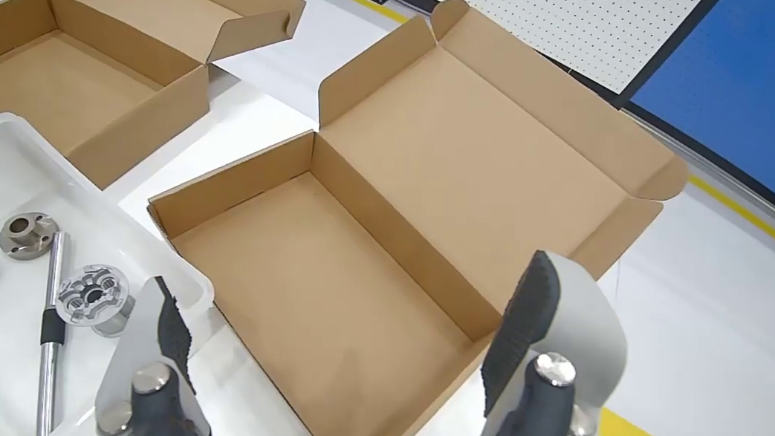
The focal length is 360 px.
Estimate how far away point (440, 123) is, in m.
0.415
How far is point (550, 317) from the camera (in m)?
0.081
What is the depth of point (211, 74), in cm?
53.8
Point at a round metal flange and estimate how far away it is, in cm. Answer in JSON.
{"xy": [26, 236], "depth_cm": 34.5}
